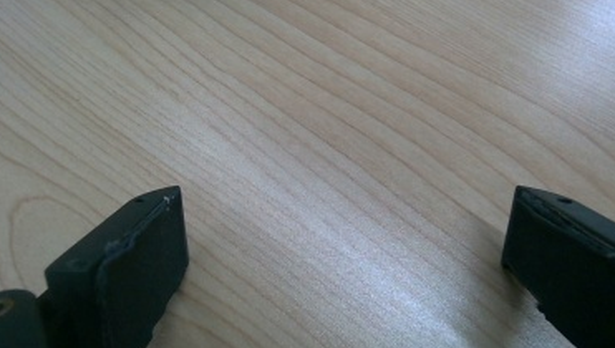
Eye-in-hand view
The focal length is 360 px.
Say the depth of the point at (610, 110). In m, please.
0.122

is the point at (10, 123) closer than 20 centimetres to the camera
Yes

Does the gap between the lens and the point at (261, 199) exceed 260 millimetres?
No

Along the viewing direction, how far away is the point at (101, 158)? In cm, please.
11.7

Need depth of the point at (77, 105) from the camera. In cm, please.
12.8

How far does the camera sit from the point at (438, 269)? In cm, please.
9.8

